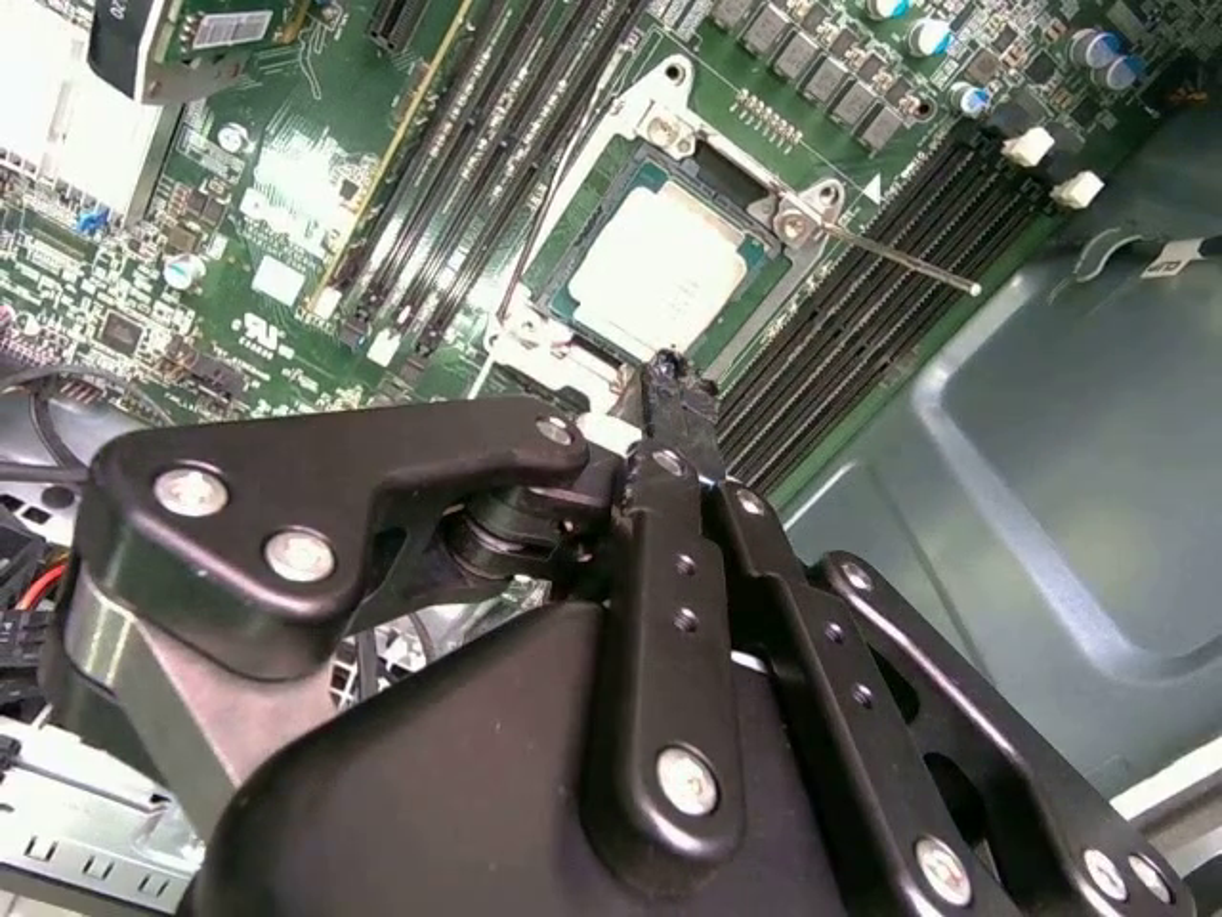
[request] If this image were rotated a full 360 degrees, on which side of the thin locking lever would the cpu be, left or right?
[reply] left
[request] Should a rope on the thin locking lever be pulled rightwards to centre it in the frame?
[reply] no
